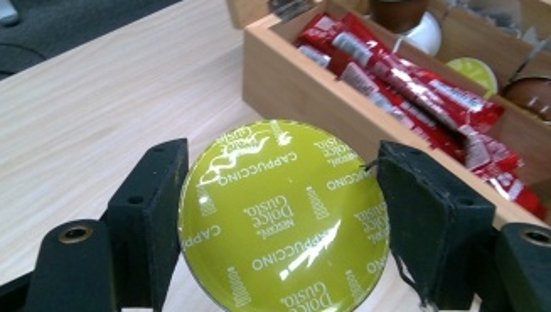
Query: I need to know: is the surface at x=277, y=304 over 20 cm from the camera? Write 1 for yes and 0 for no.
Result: 0
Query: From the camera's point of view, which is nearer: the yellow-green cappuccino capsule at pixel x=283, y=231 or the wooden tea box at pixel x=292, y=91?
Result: yellow-green cappuccino capsule
